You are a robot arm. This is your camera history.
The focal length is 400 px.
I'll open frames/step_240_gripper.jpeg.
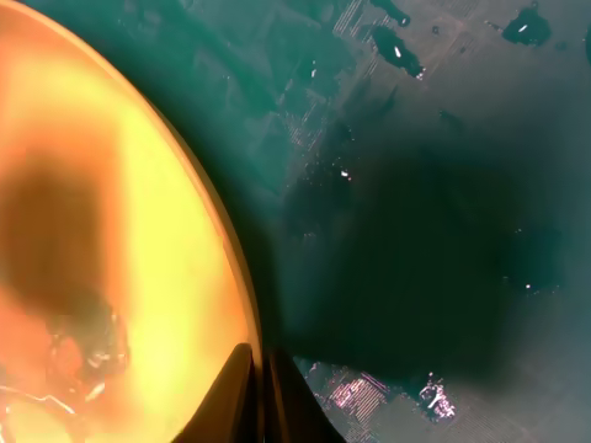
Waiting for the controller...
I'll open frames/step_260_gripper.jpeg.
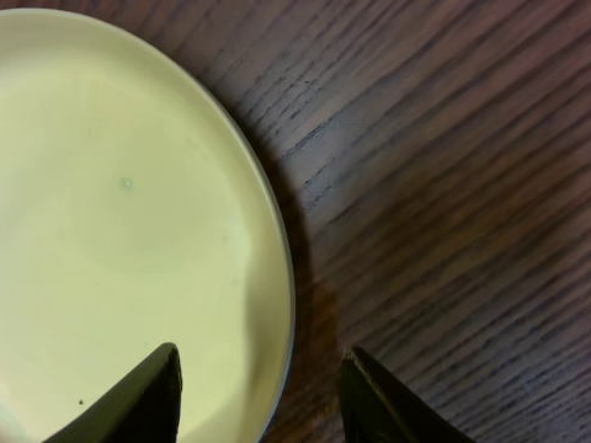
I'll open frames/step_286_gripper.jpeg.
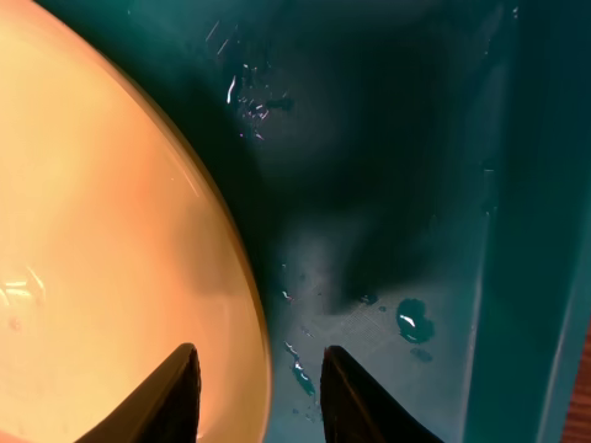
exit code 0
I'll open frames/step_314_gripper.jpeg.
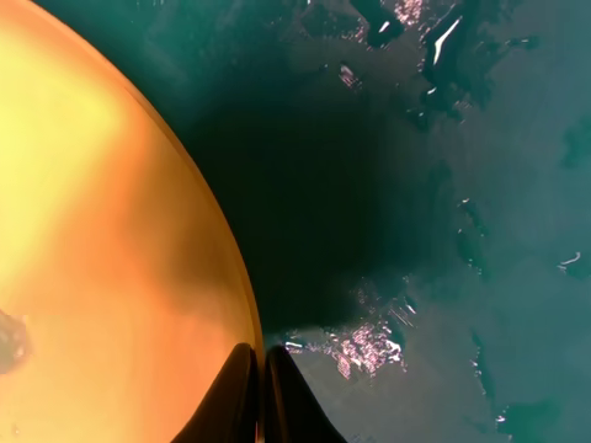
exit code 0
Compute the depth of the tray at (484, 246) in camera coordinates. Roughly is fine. roughly 10 centimetres
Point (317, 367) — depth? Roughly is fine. roughly 11 centimetres
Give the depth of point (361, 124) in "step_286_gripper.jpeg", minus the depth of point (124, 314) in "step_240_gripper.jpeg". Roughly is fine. -2 centimetres
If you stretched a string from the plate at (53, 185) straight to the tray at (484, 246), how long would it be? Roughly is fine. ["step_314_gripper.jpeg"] roughly 11 centimetres
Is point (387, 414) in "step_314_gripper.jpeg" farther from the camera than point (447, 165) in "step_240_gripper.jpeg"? yes
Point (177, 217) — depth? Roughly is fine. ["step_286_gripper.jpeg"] roughly 10 centimetres
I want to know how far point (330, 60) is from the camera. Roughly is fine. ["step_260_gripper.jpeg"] roughly 13 centimetres
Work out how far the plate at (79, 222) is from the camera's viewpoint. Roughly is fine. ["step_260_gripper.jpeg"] roughly 14 centimetres
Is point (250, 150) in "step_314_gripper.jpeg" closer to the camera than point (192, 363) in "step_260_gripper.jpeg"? yes
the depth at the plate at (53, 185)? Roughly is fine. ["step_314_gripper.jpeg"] roughly 10 centimetres
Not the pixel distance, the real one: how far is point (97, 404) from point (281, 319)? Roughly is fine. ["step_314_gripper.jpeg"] roughly 6 centimetres
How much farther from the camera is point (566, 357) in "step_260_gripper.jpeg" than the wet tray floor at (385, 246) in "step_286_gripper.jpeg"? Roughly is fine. 3 centimetres
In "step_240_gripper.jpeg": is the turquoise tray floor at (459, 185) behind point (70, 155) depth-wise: no
